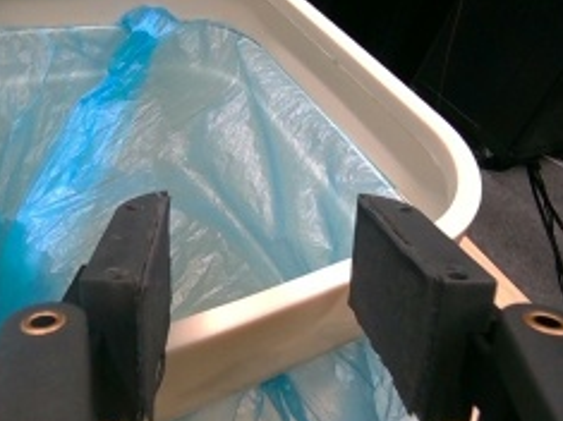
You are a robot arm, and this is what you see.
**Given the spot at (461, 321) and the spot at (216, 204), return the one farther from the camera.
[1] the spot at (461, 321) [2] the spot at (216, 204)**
2

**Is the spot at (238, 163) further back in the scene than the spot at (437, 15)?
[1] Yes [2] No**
2

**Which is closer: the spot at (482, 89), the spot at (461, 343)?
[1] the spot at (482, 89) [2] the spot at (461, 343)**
2

